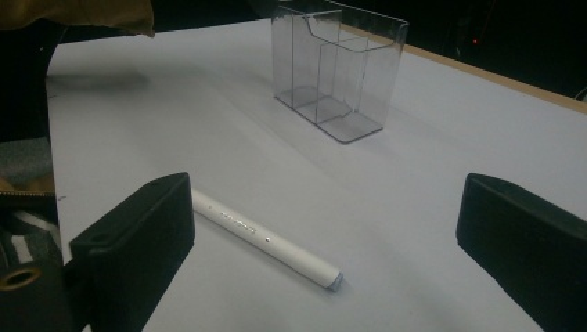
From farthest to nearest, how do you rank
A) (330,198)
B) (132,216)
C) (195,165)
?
(195,165), (330,198), (132,216)

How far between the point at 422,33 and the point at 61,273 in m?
1.87

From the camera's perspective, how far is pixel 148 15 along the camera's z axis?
1.128 ft

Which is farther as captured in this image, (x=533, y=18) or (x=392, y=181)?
(x=533, y=18)

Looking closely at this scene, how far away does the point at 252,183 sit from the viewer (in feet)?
0.78

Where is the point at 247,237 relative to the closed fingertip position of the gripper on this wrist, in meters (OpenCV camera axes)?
(-0.037, 0.037, 0.073)

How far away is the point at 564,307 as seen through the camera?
0.06 metres

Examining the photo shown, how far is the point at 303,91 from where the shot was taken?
30.1 cm

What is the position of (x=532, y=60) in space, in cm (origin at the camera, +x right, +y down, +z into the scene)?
(126.9, -56.1, 158.5)

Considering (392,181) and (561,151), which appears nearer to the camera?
(392,181)

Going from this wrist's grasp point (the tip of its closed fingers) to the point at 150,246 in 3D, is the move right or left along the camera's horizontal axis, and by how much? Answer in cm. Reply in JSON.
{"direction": "left", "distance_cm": 4.0}

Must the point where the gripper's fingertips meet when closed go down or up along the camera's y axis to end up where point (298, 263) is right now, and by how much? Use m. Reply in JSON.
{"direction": "down", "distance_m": 0.049}

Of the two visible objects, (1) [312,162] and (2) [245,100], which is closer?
(1) [312,162]

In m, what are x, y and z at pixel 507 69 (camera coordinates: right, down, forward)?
(1.226, -0.549, 1.708)

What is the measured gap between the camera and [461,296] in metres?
0.17

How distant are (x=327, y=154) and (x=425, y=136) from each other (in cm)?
10.9

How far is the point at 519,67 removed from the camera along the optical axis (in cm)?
164.9

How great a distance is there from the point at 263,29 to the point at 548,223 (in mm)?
618

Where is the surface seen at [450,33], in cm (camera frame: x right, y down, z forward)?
(90.4, -75.8, 171.5)

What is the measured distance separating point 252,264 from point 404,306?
8.8 cm

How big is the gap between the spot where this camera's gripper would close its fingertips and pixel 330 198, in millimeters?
117

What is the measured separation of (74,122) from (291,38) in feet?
0.76

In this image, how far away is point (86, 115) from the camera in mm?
311

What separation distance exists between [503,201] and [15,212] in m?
0.37

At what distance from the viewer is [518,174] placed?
0.26 m

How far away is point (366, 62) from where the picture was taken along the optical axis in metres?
0.24

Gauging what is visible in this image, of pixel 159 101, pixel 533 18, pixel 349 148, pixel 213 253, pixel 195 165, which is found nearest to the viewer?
pixel 213 253
